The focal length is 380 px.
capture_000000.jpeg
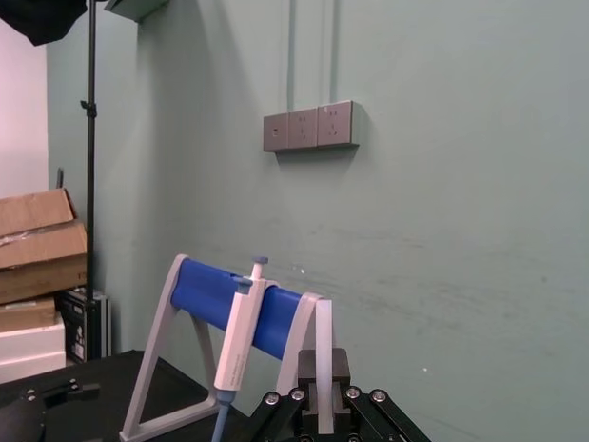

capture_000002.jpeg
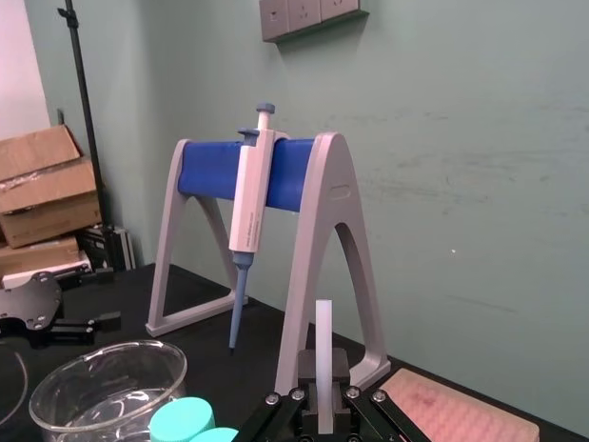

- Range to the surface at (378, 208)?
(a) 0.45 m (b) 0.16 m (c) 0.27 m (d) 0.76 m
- (d)
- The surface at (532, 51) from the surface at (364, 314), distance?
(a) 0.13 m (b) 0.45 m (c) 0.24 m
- (b)
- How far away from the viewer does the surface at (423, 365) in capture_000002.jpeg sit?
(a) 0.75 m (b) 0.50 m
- (a)
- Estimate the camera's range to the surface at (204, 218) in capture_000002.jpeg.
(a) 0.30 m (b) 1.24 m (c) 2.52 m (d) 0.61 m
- (b)
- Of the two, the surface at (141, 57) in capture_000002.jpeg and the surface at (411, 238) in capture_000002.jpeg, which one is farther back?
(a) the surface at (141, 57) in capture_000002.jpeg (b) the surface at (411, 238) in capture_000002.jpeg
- (a)
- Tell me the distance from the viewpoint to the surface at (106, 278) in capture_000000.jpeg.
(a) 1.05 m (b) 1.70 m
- (b)
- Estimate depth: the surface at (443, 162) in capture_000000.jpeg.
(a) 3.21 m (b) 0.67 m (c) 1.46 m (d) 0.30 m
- (b)
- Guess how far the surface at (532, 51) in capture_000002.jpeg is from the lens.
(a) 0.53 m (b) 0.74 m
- (a)
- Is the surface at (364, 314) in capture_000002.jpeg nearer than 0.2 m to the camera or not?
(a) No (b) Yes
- (a)
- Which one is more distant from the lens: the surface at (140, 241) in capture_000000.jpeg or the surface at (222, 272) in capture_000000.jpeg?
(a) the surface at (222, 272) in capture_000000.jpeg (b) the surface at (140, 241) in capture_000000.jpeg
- (b)
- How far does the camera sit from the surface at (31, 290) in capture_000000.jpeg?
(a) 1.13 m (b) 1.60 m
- (b)
